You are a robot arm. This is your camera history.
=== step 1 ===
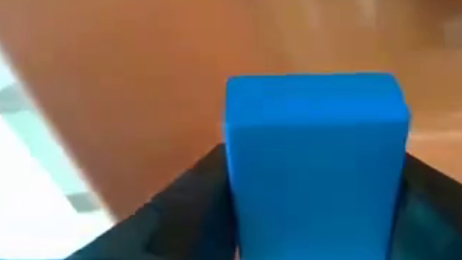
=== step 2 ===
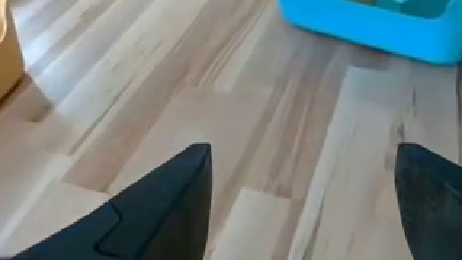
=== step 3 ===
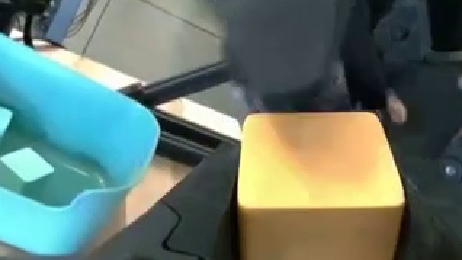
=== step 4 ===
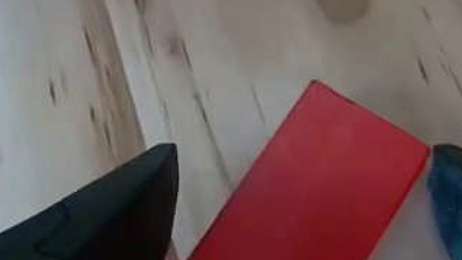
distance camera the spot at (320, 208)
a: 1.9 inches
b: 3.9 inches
b
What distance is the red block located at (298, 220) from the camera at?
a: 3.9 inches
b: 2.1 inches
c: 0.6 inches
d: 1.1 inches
a
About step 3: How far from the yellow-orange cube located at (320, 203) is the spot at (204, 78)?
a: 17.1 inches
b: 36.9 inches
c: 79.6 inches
a
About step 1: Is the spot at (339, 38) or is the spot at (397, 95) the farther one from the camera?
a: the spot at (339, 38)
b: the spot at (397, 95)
a
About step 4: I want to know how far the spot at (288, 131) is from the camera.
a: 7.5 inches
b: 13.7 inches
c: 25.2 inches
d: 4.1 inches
d
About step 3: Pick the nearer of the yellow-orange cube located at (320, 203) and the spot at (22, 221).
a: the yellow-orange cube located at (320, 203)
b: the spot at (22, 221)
a
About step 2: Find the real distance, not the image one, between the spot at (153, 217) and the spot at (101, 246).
0.4 inches
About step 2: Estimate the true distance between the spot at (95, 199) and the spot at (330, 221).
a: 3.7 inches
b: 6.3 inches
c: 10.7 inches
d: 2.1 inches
b
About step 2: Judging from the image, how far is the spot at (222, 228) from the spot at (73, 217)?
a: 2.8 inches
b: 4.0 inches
b
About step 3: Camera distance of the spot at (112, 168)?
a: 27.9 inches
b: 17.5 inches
b
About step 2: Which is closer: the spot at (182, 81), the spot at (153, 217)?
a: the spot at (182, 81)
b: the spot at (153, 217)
b
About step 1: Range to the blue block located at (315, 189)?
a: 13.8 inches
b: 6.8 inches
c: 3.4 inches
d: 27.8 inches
c
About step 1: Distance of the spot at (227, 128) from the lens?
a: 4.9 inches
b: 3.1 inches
b
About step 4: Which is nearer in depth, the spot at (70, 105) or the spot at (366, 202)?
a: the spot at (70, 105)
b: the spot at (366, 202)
b
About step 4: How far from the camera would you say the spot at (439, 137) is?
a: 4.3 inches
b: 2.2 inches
a
